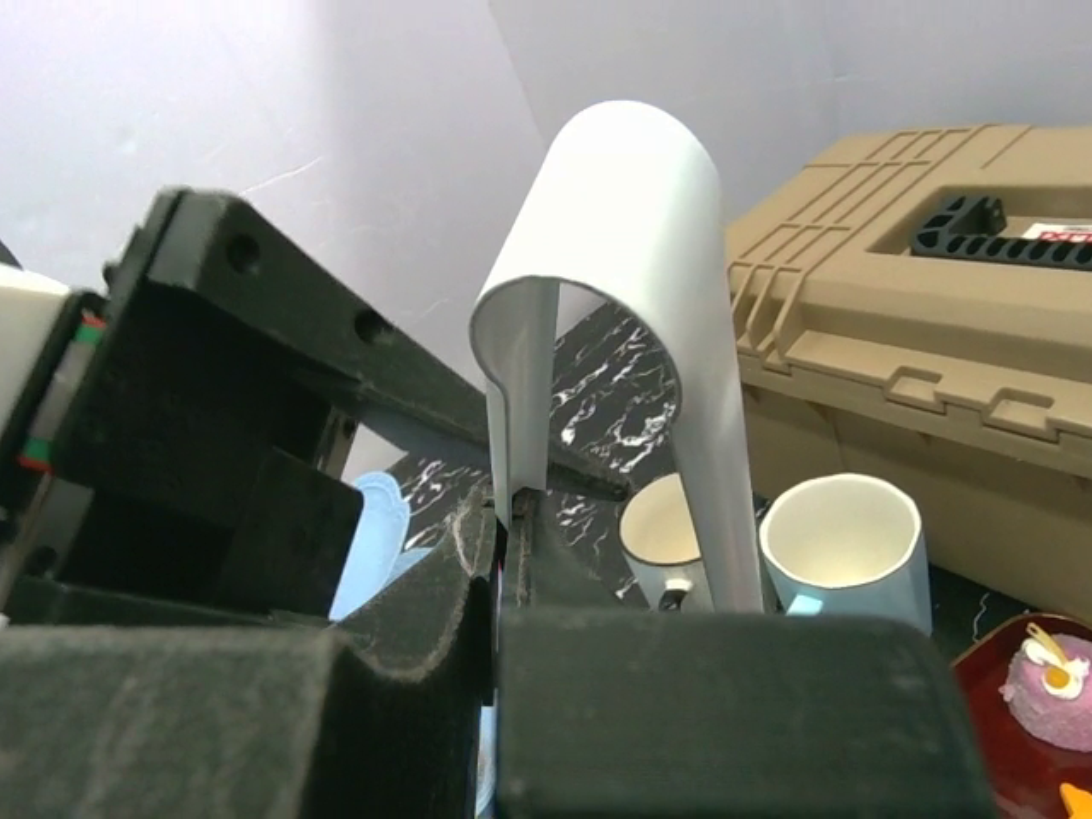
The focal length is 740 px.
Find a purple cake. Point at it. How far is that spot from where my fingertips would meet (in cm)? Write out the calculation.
Where the fingertips would meet: at (508, 504), depth ≈ 14.9 cm
Purple cake: at (1075, 708), depth ≈ 35.7 cm
Ahead = object depth - fingertip depth = 35.7 - 14.9 = 20.8 cm
Right of the fingertips ≈ 26.6 cm
Down from the fingertips ≈ 12.5 cm
Total distance = √(ahead² + right² + down²) = √(20.8² + 26.6² + 12.5²) = 36.0 cm
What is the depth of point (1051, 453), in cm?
31.6
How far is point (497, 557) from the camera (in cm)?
10.8
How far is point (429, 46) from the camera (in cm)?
82.7
